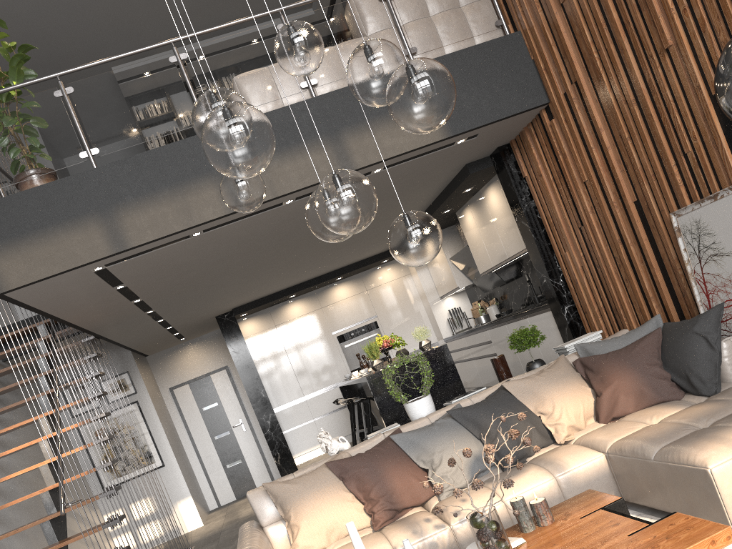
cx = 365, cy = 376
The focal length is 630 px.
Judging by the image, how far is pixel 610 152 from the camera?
14.7 feet

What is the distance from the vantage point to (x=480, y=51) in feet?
15.9

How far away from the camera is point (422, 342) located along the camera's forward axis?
6434 mm

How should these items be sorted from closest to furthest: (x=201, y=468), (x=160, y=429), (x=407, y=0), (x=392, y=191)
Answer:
1. (x=407, y=0)
2. (x=392, y=191)
3. (x=160, y=429)
4. (x=201, y=468)

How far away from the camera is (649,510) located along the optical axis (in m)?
3.35

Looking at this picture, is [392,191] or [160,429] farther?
[160,429]

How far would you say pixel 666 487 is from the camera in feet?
10.0

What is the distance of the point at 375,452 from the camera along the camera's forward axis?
3.88m

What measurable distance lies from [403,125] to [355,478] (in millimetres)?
2241

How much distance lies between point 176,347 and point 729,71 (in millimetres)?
9404

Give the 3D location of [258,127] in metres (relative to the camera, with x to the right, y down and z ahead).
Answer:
(-0.33, -0.77, 1.94)

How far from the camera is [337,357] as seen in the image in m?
9.33

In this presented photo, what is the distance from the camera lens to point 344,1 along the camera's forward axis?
200 inches

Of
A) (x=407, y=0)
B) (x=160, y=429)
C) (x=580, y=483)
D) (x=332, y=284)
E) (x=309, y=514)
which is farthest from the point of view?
(x=332, y=284)

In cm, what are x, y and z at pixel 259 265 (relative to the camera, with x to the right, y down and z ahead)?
(-112, -116, 657)

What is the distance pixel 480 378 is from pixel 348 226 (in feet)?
21.0

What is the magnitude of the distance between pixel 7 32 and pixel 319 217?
21.1 ft

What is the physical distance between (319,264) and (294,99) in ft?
11.1

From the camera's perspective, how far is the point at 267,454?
33.3ft

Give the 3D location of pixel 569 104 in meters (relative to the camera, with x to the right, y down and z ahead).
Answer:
(1.54, -2.06, 4.73)

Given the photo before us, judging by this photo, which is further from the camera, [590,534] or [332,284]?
[332,284]

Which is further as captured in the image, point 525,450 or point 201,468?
point 201,468

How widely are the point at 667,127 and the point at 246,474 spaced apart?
7880 mm
